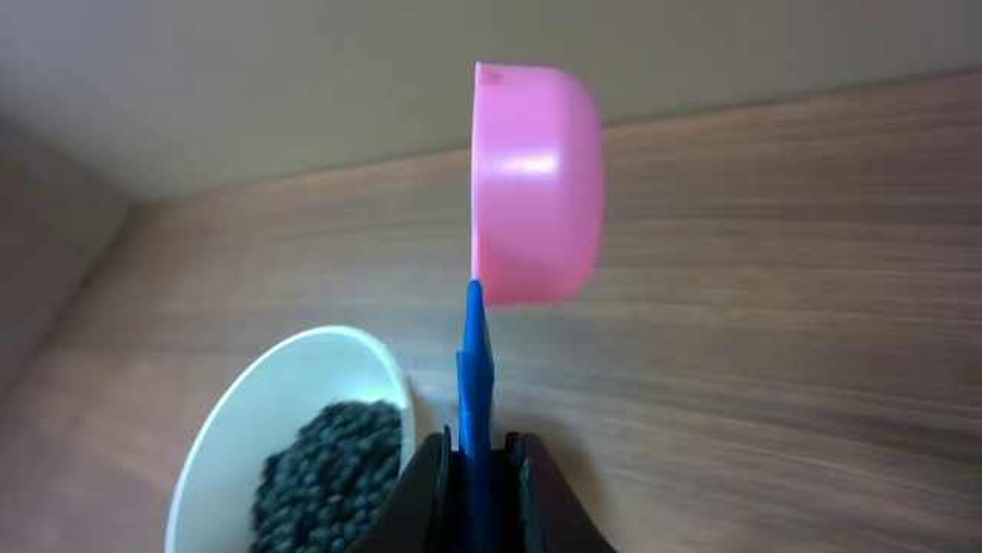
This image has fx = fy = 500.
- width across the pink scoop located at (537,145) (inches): 1.4
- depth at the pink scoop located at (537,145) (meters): 0.129
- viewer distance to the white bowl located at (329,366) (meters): 0.323
